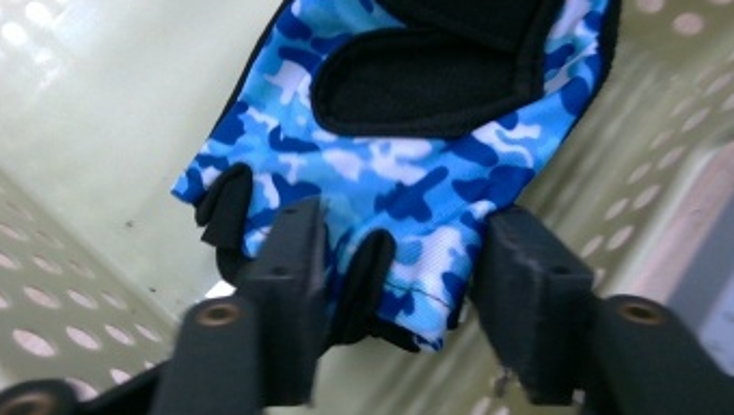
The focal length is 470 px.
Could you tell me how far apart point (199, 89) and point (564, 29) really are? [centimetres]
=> 13.5 centimetres
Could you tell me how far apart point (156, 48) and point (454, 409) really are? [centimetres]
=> 17.6 centimetres
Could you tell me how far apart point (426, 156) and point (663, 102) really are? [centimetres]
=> 11.3 centimetres
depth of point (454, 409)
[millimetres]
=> 152 millimetres
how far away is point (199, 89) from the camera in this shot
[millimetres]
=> 183 millimetres
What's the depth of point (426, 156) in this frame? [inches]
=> 4.7 inches
